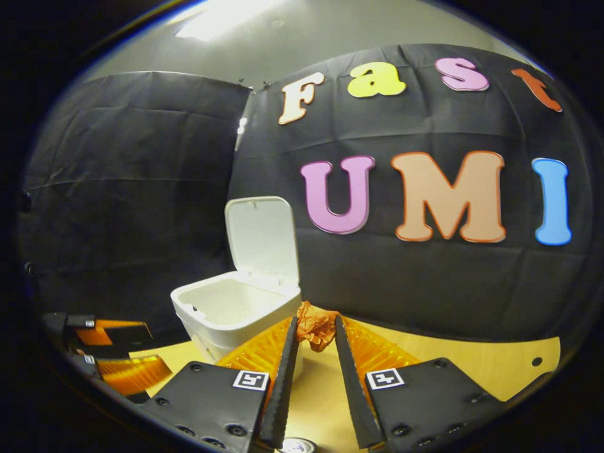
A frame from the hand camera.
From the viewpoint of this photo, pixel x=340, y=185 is 0.657 metres away.
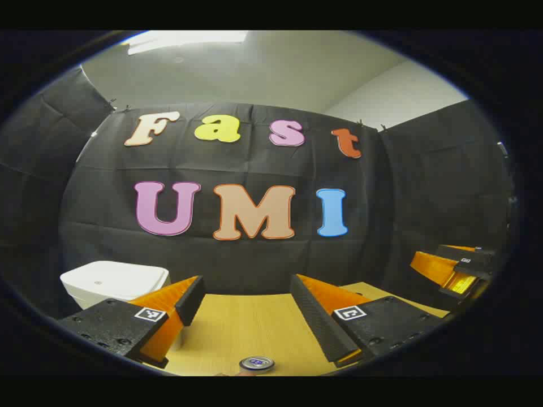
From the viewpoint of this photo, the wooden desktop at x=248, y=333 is 0.416 metres away.
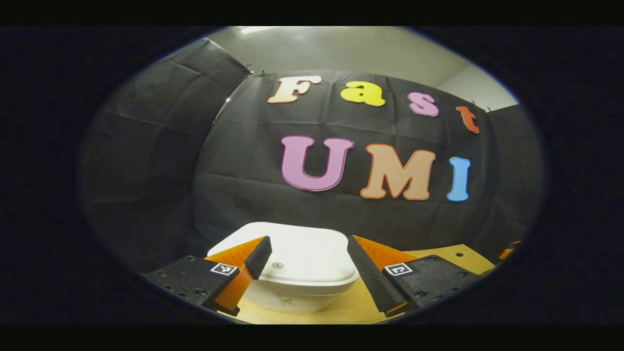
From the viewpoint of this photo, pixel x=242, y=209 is 0.754 metres away.
